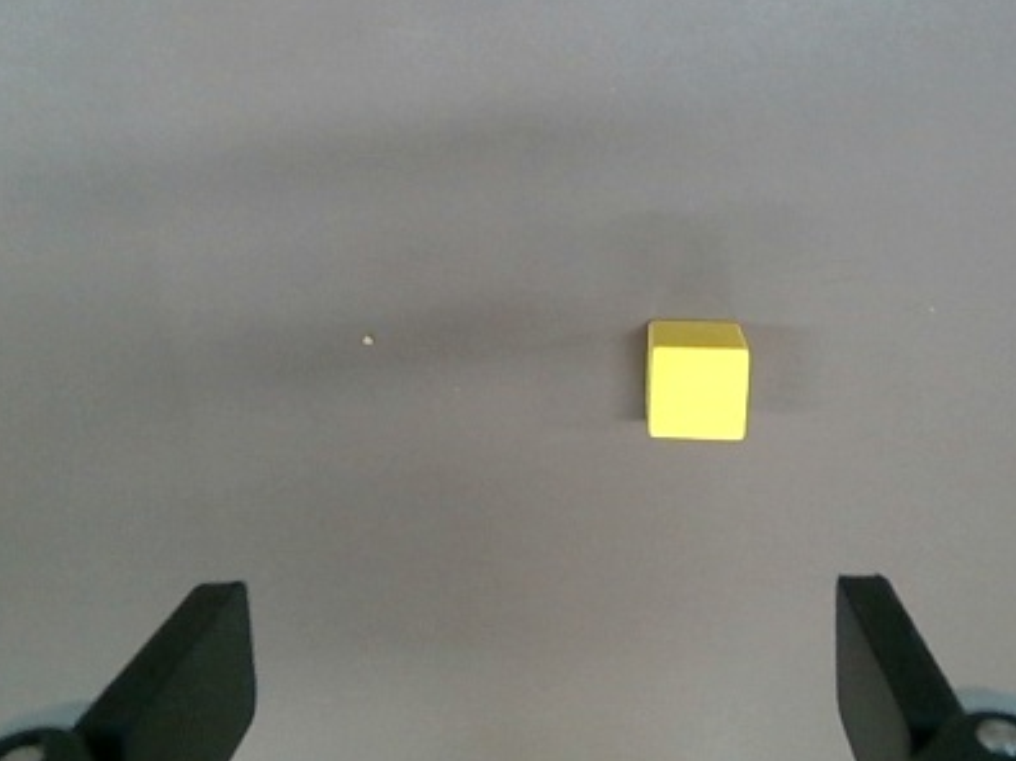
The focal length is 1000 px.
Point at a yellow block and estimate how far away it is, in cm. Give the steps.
Position in the image: (695, 384)
Edge pixels: (698, 320), (698, 440)
Size in pixels = 440 − 320 = 120 px
Actual size ≈ 6.5 cm
Distance = focal length × actual size / size in pixels = 1000 × 6.5 / 120 = 54.2 cm
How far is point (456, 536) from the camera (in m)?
0.58
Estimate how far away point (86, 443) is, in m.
0.57
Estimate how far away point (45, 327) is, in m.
0.56
